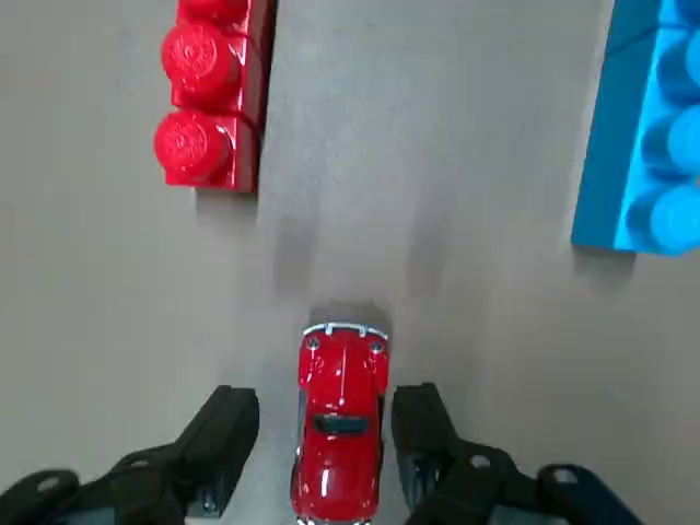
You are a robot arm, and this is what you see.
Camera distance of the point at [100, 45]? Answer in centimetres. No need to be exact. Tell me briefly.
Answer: I'd say 21 centimetres.
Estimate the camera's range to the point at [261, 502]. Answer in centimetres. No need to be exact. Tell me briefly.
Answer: The depth is 24 centimetres.
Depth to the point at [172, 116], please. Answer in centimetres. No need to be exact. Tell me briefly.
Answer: About 16 centimetres.
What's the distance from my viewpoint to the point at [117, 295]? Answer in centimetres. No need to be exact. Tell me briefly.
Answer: Approximately 22 centimetres.
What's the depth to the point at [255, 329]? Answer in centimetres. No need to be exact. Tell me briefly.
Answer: The camera is 23 centimetres from the point at [255, 329].
